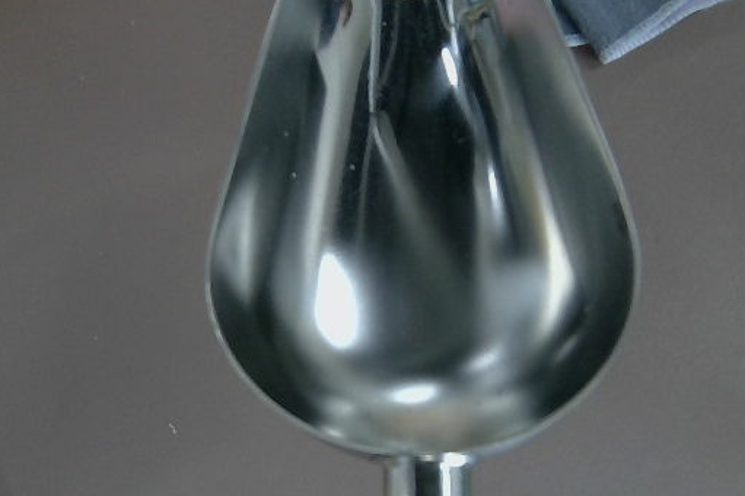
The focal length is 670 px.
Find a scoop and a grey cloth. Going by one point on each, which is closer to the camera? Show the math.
Scoop: pixel (423, 247), depth ≈ 12.9 cm
Grey cloth: pixel (608, 16), depth ≈ 36.5 cm
Depths: 12.9 < 36.5
Closer: scoop
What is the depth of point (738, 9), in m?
0.376
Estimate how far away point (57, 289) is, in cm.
33.7
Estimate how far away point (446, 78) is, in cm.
12.8
